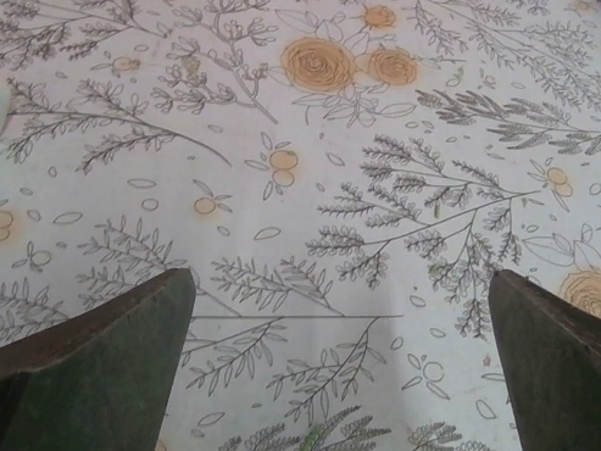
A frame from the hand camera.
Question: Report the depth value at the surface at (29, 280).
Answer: around 20.4 cm

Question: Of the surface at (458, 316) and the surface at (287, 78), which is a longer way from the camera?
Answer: the surface at (287, 78)

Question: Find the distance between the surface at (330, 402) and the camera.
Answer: around 19.1 cm

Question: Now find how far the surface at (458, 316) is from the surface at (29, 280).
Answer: around 16.7 cm

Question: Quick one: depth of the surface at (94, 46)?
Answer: around 26.2 cm

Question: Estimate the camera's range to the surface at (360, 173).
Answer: around 24.2 cm

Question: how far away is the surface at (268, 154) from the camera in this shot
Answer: around 24.2 cm

